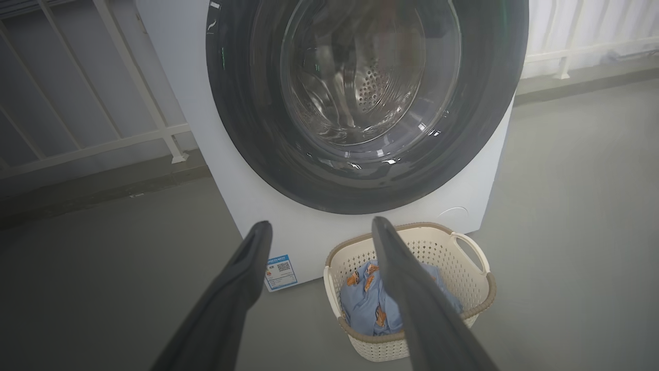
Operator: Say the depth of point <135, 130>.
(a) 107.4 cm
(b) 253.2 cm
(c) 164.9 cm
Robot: (a)
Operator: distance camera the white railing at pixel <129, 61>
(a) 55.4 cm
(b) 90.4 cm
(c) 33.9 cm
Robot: (b)
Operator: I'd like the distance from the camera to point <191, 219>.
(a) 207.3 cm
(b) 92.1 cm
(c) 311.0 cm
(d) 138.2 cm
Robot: (b)
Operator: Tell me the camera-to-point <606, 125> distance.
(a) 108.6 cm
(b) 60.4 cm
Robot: (a)
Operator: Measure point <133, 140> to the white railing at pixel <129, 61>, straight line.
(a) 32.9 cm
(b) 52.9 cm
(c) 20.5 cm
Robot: (a)
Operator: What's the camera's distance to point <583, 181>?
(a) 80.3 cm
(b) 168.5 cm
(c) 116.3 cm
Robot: (a)
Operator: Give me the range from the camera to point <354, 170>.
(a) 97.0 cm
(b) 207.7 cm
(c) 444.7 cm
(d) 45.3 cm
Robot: (d)
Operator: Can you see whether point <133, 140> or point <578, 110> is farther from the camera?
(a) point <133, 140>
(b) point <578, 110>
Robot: (b)
